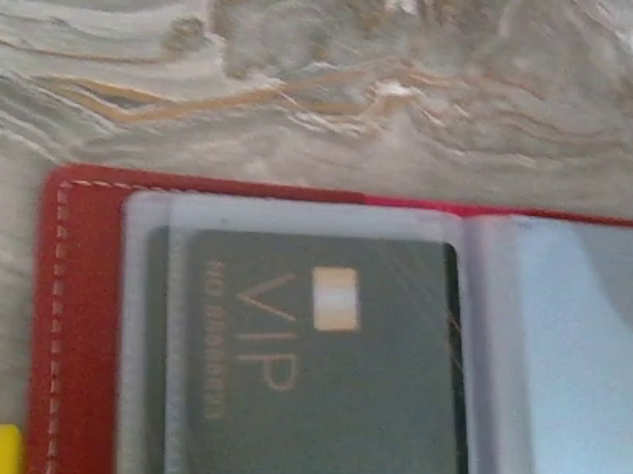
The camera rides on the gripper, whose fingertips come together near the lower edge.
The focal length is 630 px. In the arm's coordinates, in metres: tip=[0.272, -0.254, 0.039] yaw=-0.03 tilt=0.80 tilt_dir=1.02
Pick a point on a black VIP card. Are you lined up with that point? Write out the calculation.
Black VIP card: pixel (313, 436)
Going straight down, the gripper lands at: (304, 452)
Error right in the image ≈ 0.002 m
Error up in the image ≈ 0.002 m
Image right, in the arm's axes = (cos(yaw), sin(yaw)) = (cos(-0.03), sin(-0.03)) = (1.000, -0.030)
Image up, in the arm's axes = (-sin(yaw), cos(yaw)) = (0.030, 1.000)
Move = error right × image right + error up × image up = 0.002 × (1.000, -0.030) + 0.002 × (0.030, 1.000) = (0.002, 0.002) m
Target = tip + move = (0.272, -0.254) + (0.002, 0.002) = (0.274, -0.252) m
Length of the move = √(0.002² + 0.002²) = 0.003 m
Lined up (within 0.02 m)? 0.003 < 0.02, so yes
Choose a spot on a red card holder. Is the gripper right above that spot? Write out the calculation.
Red card holder: pixel (568, 354)
Going straight down, the gripper lands at: (304, 452)
Error right in the image ≈ 0.064 m
Error up in the image ≈ 0.016 m
Image right, in the arm's axes = (cos(yaw), sin(yaw)) = (cos(-0.03), sin(-0.03)) = (1.000, -0.030)
Image up, in the arm's axes = (-sin(yaw), cos(yaw)) = (0.030, 1.000)
Move = error right × image right + error up × image up = 0.064 × (1.000, -0.030) + 0.016 × (0.030, 1.000) = (0.064, 0.014) m
Target = tip + move = (0.272, -0.254) + (0.064, 0.014) = (0.336, -0.240) m
Length of the move = √(0.064² + 0.014²) = 0.066 m
Lined up (within 0.02 m)? 0.066 ≥ 0.02, so no
